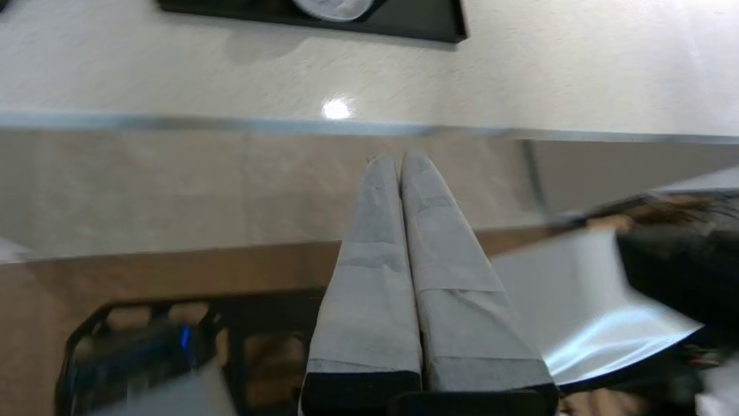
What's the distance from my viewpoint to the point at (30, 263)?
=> 99.6 cm.
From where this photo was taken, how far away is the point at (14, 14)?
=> 39.1 cm.
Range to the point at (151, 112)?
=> 41.8 cm.
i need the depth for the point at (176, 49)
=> 44.0 cm.
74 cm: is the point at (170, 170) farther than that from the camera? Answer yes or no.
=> Yes.
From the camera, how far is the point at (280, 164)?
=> 132.1 cm.
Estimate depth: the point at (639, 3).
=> 72.7 cm.
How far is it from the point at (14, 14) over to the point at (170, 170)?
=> 84.2 cm.
